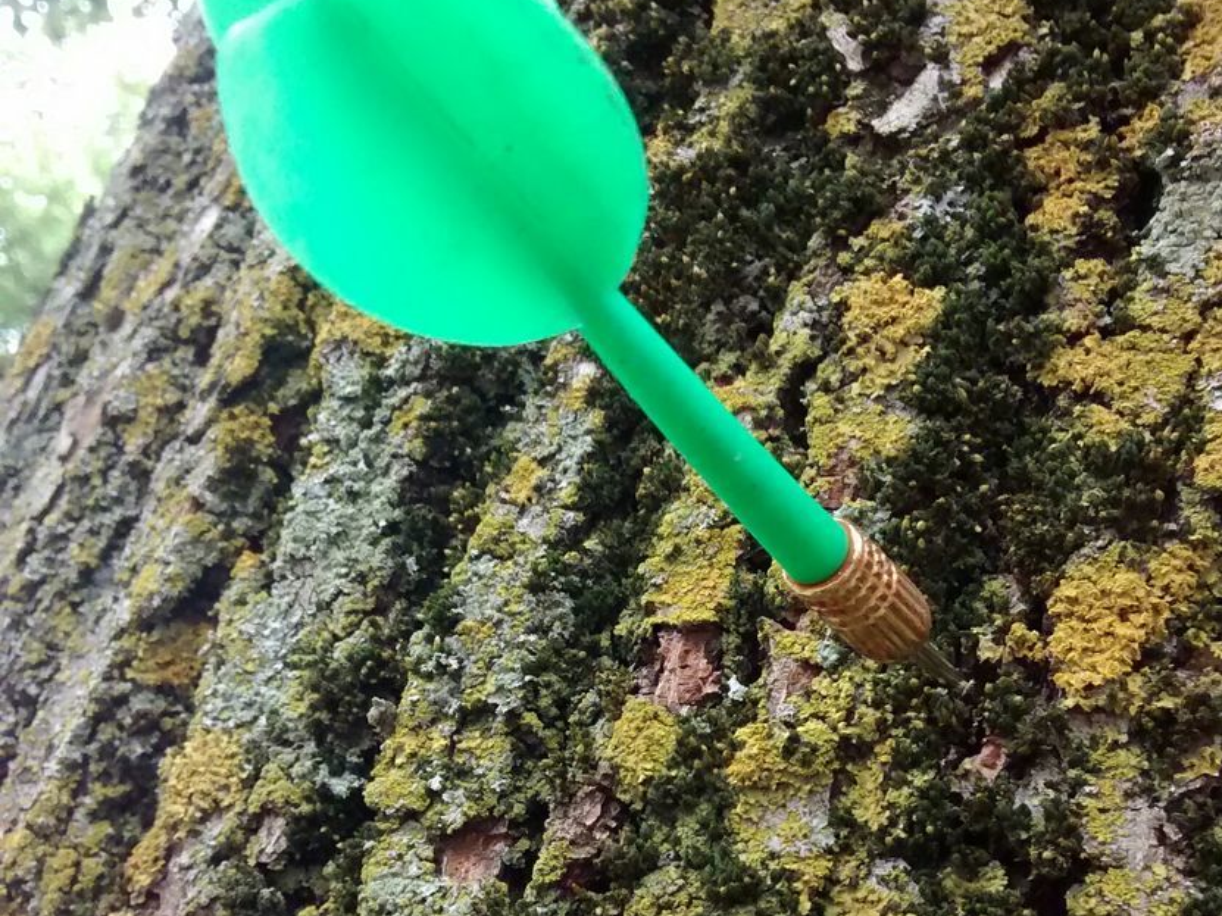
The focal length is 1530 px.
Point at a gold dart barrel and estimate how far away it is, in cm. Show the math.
Position in the image: (875, 607)
Endpoints: (785, 574), (959, 681)
Apparent size = √((959 - 785)² + (681 - 574)²) = 204 px
True size ≈ 2.2 cm
Depth = focal length · true size / apparent size = 1530 · 2.2 / 204 = 16.5 cm
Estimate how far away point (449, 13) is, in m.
0.133
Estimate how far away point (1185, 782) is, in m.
0.173
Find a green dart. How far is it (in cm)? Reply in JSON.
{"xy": [486, 183], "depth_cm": 13.9}
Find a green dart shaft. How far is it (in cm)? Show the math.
Position in the image: (716, 443)
Endpoints: (588, 303), (833, 571)
Apparent size = √((833 - 588)² + (571 - 303)²) = 363 px
True size ≈ 3.6 cm
Depth = focal length · true size / apparent size = 1530 · 3.6 / 363 = 15.2 cm
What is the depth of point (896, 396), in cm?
20.4
